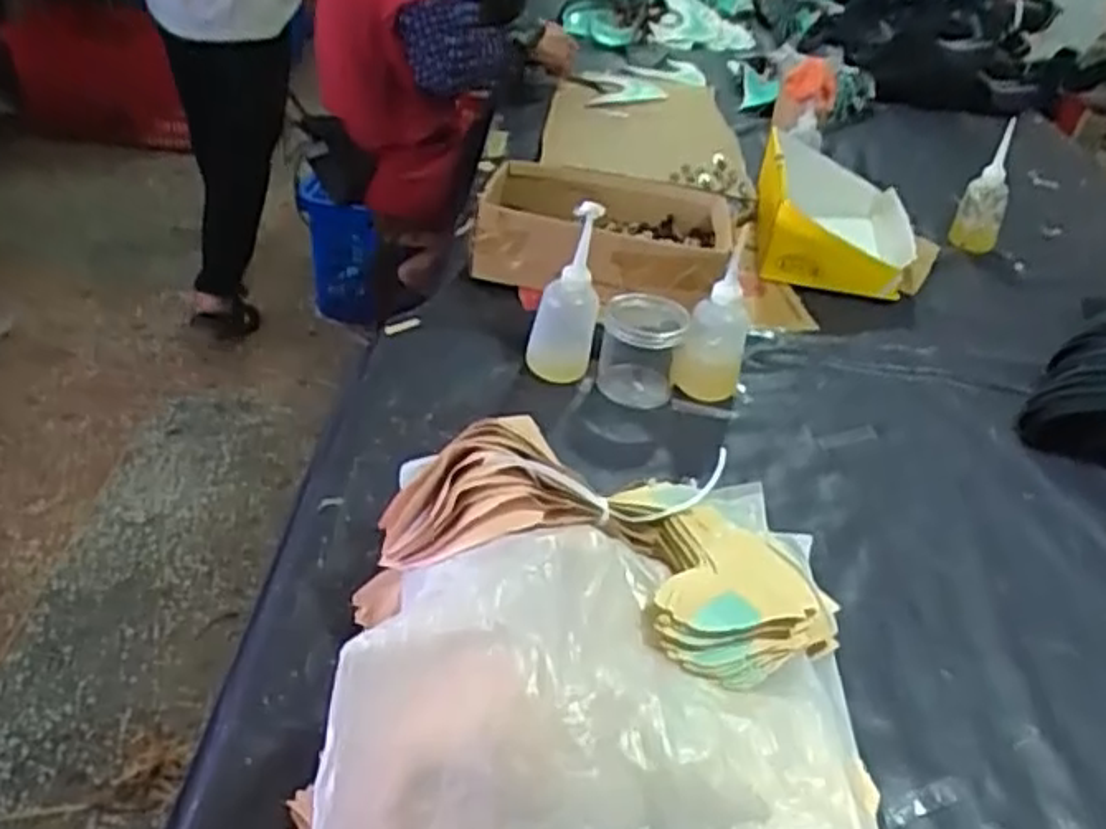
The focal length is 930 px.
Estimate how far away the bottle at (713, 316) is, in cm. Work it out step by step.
Edge pixels: (745, 224), (711, 403)
Real size ≈ 18.4 cm
Apparent size = √((745 - 711)² + (403 - 224)²) = 182 px
Depth = focal length × real size / apparent size = 930 × 18.4 / 182 = 94.0 cm
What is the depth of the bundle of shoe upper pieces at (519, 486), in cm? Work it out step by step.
Edge pixels: (379, 527), (837, 603)
Real size ≈ 31.9 cm
Apparent size = √((837 - 379)² + (603 - 527)²) = 464 px
Depth = focal length × real size / apparent size = 930 × 31.9 / 464 = 63.9 cm
